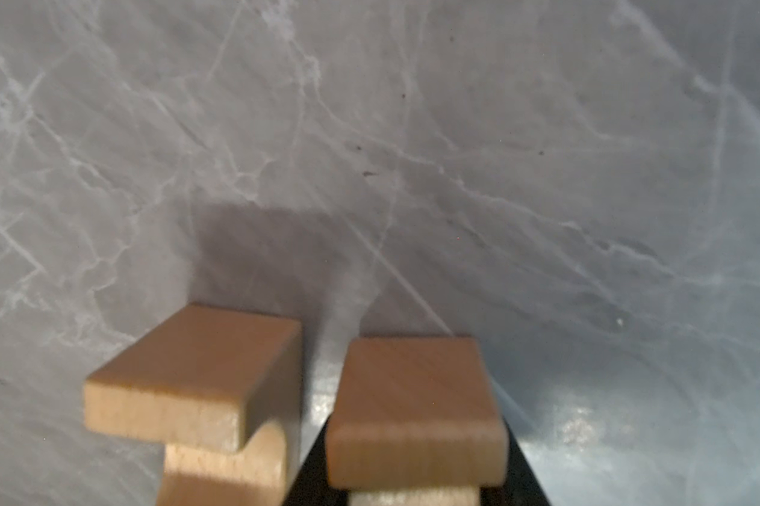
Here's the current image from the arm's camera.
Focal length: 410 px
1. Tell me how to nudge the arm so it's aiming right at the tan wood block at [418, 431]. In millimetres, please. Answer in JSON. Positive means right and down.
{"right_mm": 1, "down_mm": -26}
